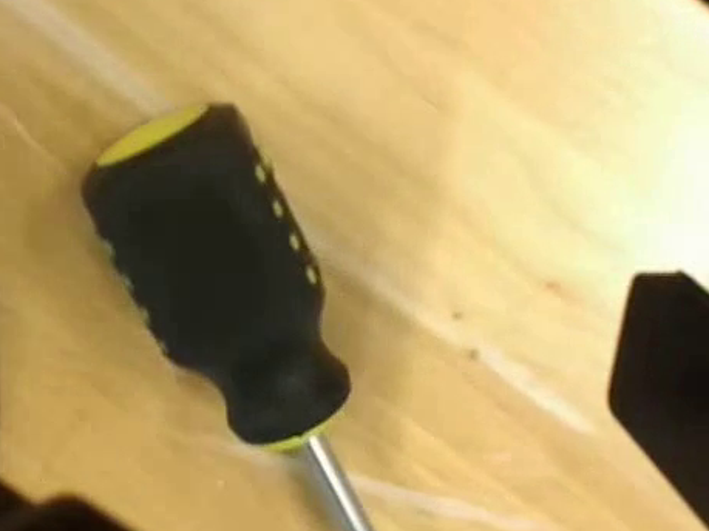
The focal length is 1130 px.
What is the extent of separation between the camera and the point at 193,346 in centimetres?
23.2

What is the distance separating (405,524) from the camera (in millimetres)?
266

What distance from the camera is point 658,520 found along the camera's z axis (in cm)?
27.5

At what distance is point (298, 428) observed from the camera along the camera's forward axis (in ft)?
0.78

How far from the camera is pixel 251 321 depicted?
23.0 cm

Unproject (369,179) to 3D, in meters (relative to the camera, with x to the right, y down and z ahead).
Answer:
(0.003, -0.018, 0.242)

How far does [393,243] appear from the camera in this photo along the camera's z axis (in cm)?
24.7

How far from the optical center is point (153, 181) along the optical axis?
8.68 inches

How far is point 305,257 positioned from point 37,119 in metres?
0.06

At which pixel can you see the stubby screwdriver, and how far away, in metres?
(227, 295), 0.229 metres

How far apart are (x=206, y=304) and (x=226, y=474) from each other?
51 millimetres

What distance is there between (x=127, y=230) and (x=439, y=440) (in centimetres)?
8.8

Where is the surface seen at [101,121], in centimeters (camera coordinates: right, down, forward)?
(-5.2, -3.0, 22.8)

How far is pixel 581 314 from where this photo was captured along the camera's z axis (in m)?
0.26
